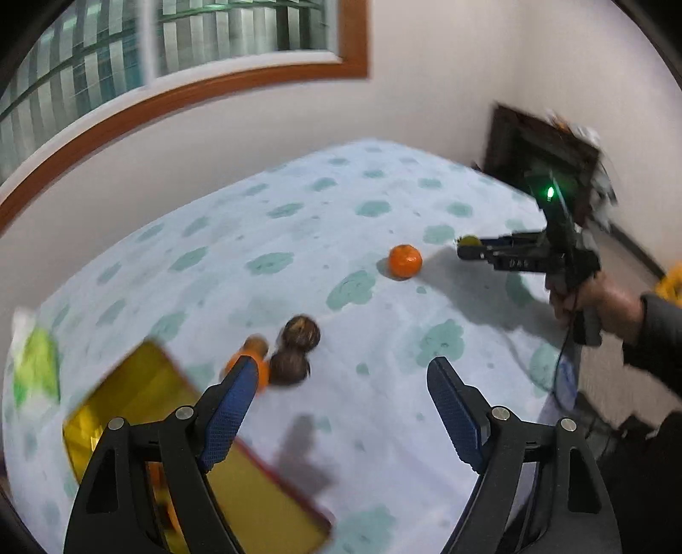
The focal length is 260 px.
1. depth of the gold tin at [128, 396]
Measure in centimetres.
19.1
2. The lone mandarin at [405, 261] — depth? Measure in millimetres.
300
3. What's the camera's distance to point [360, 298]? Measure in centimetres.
29.7
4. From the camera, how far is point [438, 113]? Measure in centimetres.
114.4
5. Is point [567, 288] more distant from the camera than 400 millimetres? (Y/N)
N
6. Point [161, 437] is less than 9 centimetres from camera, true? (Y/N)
Y
